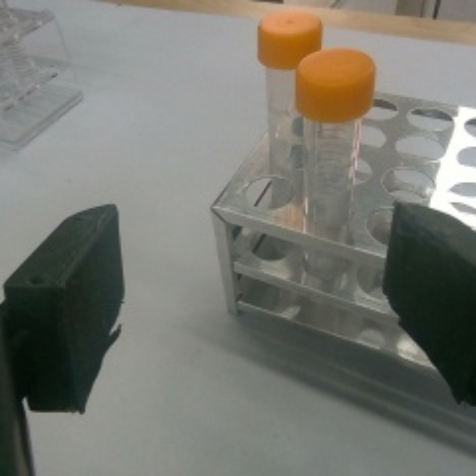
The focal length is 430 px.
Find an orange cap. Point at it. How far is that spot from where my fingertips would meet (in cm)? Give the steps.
Where the fingertips would meet: pixel (257, 263), depth ≈ 11.2 cm
Orange cap: pixel (336, 72), depth ≈ 11.1 cm
Forward = object depth - fingertip depth = 11.1 - 11.2 = -0.1 cm
Right of the fingertips ≈ 2.0 cm
Down from the fingertips ≈ -4.9 cm
Straight-line distance = √(forward² + right² + down²) = √((-0.1)² + 2.0² + (-4.9)²) = 5.3 cm
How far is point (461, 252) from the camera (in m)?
0.077
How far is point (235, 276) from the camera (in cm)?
19.2
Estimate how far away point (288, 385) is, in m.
0.189
